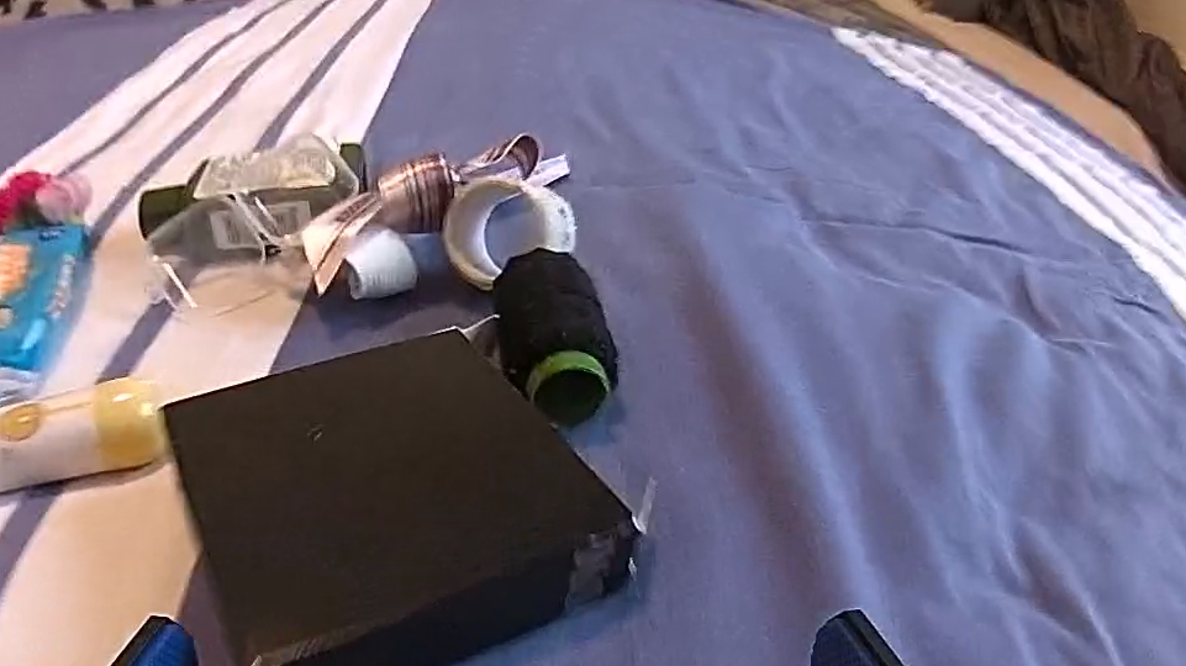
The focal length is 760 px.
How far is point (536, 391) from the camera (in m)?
0.171
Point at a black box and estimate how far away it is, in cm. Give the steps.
Location: (386, 514)
Edges: (210, 572), (581, 458)
Span in the image = √((581 − 210)² + (572 − 458)²) = 388 px
Actual span ≈ 7.0 cm
Distance from the camera = focal length × actual span / span in the image = 760 × 7.0 / 388 = 13.7 cm
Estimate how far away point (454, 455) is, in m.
0.142
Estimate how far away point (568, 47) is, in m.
0.496
